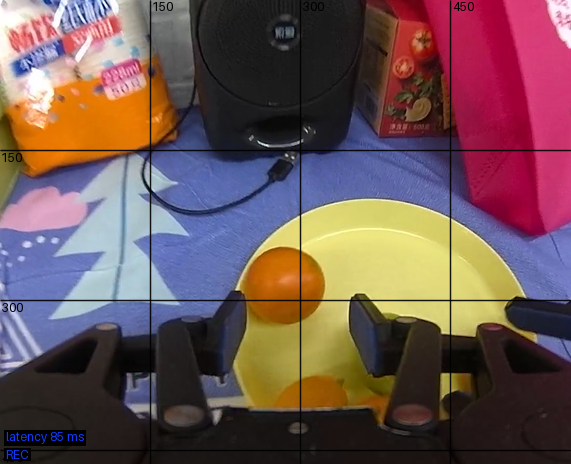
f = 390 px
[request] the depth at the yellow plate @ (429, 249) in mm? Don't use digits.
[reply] two hundred sixty-two millimetres
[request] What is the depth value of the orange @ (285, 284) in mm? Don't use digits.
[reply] two hundred two millimetres
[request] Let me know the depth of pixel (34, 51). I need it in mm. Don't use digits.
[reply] two hundred thirty-three millimetres
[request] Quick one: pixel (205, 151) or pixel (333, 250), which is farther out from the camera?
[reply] pixel (205, 151)
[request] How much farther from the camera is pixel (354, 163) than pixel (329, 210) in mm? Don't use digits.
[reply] fifty-nine millimetres
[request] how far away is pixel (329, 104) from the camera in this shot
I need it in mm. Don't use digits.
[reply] two hundred ninety-four millimetres
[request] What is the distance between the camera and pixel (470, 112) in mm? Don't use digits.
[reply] two hundred sixty-three millimetres
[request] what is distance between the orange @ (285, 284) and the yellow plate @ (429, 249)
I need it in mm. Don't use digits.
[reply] one hundred eighteen millimetres
